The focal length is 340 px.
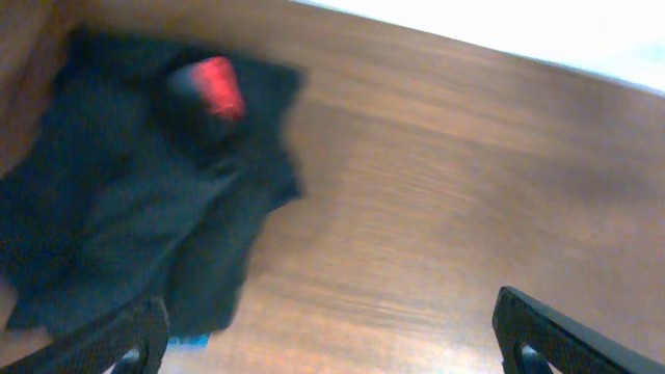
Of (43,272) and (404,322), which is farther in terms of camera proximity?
(404,322)

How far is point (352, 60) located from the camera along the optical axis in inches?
19.21

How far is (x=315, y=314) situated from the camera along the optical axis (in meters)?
0.426

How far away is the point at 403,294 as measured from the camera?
0.437 metres

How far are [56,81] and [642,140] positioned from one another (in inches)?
30.25

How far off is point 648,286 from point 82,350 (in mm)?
632

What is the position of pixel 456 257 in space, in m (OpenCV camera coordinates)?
(0.164, 0.093, 0.450)

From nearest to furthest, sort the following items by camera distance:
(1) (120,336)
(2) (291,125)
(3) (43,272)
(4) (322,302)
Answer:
(1) (120,336), (3) (43,272), (4) (322,302), (2) (291,125)

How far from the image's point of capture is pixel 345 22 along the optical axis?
49.8cm

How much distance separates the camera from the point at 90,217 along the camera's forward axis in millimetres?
333

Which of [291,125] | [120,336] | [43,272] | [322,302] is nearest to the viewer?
[120,336]

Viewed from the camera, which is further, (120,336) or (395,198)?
(395,198)

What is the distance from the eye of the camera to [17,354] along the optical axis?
1.228ft

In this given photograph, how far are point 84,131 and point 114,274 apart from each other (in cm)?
14.9

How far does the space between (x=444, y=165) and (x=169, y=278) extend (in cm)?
36.6

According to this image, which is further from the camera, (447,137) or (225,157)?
(447,137)

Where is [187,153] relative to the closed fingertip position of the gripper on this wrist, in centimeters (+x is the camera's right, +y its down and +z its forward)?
(-14.3, -6.8, 23.7)

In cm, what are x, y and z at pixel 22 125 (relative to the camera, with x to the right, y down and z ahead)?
(-40.2, -8.1, 43.2)

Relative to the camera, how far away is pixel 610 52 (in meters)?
0.453

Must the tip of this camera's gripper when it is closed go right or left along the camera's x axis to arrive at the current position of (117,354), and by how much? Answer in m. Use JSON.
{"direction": "left", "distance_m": 0.047}

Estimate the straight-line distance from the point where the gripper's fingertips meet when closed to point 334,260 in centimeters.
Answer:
34.8

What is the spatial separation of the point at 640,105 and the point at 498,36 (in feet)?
0.817

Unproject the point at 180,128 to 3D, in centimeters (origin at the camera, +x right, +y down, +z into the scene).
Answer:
(-15.2, -5.9, 33.3)

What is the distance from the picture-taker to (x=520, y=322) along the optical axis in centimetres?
8.3

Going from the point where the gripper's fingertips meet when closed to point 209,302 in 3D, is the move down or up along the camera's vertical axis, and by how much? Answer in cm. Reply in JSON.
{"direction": "down", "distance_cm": 8.4}

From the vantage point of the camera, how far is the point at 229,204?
34.4cm

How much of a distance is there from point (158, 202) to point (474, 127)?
417 millimetres
